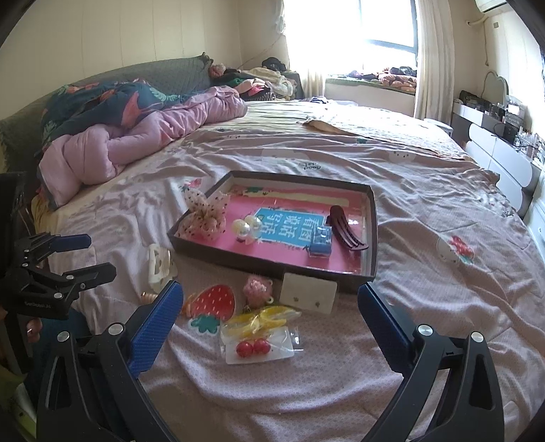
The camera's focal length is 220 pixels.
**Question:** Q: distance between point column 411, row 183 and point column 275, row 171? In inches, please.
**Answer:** Approx. 13.5 in.

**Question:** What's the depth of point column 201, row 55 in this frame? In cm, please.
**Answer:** Approx. 176.9 cm.

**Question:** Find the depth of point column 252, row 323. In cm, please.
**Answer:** Approx. 20.4 cm.

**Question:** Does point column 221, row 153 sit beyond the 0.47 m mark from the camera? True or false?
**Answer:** True.

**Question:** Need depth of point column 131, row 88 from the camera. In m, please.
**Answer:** Approx. 0.662 m.

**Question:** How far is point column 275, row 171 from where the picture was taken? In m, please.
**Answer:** Approx. 0.538 m.

